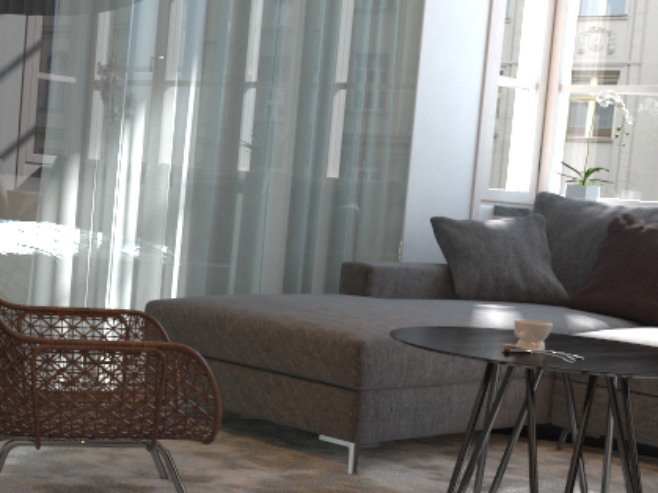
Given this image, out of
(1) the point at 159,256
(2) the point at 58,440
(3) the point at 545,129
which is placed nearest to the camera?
(2) the point at 58,440

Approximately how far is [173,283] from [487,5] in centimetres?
210

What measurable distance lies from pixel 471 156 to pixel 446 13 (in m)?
0.64

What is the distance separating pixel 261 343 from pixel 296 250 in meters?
1.22

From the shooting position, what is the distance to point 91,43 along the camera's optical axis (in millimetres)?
4580

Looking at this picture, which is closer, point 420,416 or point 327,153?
point 420,416

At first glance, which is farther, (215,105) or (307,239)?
(307,239)

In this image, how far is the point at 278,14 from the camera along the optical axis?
17.1 feet

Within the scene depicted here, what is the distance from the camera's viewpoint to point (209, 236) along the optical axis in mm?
5051

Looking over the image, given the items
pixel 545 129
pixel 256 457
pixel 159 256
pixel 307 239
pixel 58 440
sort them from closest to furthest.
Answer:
pixel 58 440
pixel 256 457
pixel 159 256
pixel 307 239
pixel 545 129

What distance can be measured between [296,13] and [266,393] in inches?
66.9

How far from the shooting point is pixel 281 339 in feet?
13.6

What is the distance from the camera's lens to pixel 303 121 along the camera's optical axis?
5.36m

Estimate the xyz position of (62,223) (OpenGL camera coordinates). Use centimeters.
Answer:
(-88, 8, -456)

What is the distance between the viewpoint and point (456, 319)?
4510 mm

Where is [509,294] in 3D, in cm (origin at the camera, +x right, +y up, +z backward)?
(70, -19, -543)

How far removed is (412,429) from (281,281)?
1.33 m

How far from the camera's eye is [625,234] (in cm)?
538

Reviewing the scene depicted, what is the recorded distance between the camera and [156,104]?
481cm

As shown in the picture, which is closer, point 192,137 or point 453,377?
point 453,377

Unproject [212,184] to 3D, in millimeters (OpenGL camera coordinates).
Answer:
(-423, 224, -5039)

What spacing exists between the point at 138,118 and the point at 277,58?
704mm

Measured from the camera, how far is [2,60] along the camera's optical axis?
4331 mm
